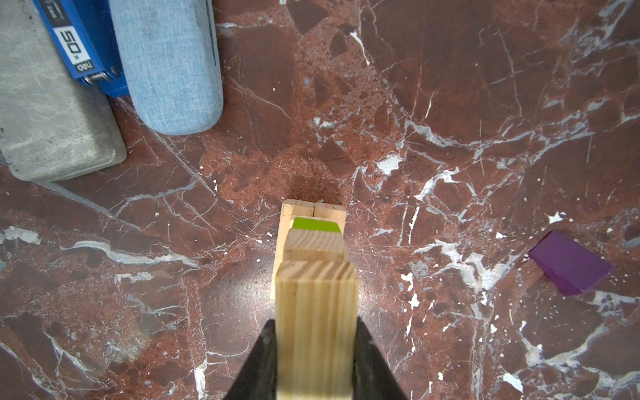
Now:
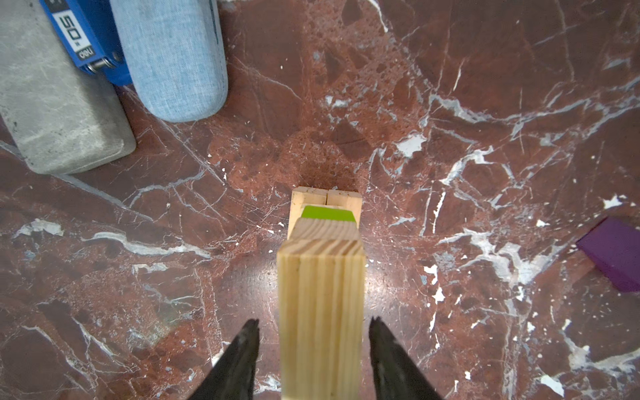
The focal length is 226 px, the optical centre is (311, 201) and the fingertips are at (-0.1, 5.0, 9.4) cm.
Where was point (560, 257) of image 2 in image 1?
[515, 265]
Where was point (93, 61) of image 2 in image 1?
[91, 74]
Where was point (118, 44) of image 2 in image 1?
[118, 60]
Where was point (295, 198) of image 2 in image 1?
[285, 210]
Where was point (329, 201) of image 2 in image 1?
[316, 213]
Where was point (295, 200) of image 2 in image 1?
[284, 212]
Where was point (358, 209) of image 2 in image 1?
[342, 221]
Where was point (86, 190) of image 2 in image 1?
[70, 197]
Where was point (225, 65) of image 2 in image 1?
[221, 84]
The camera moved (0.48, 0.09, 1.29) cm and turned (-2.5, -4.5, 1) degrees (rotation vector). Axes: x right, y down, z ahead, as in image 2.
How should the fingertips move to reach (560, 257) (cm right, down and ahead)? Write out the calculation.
Same point in image 1: (515, 265)
Lens distortion: small, but non-square pixels can throw off triangulation
Depth ~ 18.2 cm
Right of the camera ~ 20.1 cm
Down from the camera ~ 4.2 cm
From the fingertips = (right, down, depth) - fingertips = (20.1, 4.2, 18.2) - (-0.1, 5.0, 9.4) = (20.2, -0.8, 8.8) cm
Would closing now pinch that exact spot? no
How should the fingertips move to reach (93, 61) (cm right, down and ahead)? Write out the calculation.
Same point in image 1: (91, 74)
Lens distortion: small
With the camera's turn undone = (91, 74) rotated by (2.5, 4.5, -1) degrees = (116, 74)
Disparity in x = 116 - 93 = 23 px
Pixels from centre = 116 - 311 = -195 px
Depth = (focal length * move right - pixels from centre * move ahead) / disparity = (226 * 0.48 - (-195) * 1.29) / 23 = (108.48 - (-251.55)) / 23 = 360.03 / 23 = 15.7 cm
Right of the camera ~ -15.2 cm
Down from the camera ~ -9.2 cm
From the fingertips = (right, down, depth) - fingertips = (-15.2, -9.2, 15.7) - (-0.1, 5.0, 9.4) = (-15.1, -14.2, 6.3) cm
Would closing now pinch that exact spot? no
